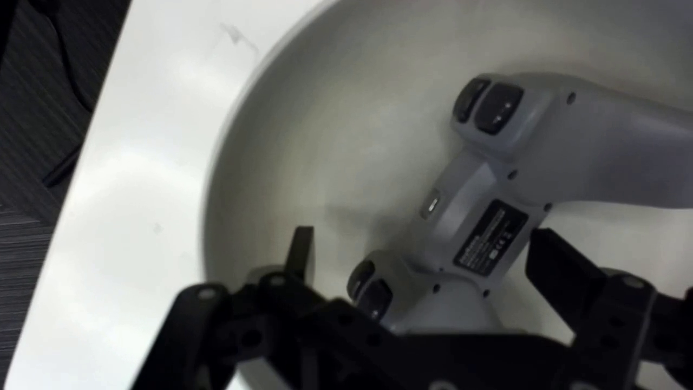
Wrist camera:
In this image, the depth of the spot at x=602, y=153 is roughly 14.0 cm.
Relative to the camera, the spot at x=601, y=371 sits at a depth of 7.3 cm.
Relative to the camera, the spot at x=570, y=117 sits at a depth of 13.7 cm.
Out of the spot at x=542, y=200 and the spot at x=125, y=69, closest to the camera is the spot at x=542, y=200.
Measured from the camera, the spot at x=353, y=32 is 14.1 cm away.
